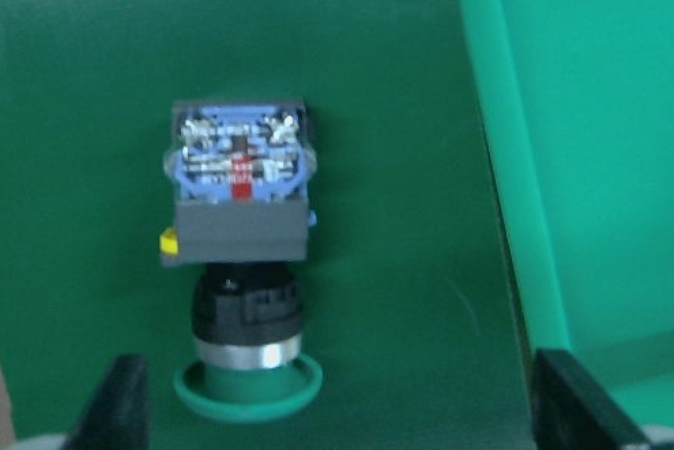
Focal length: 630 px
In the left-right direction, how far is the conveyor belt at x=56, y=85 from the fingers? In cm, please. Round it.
7 centimeters left

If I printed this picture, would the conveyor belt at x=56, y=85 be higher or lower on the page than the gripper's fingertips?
Higher

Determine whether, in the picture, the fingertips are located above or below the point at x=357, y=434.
Above

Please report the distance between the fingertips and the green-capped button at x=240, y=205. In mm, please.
49 millimeters

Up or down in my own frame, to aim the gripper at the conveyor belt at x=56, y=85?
Up

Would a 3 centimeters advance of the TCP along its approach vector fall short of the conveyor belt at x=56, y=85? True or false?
False

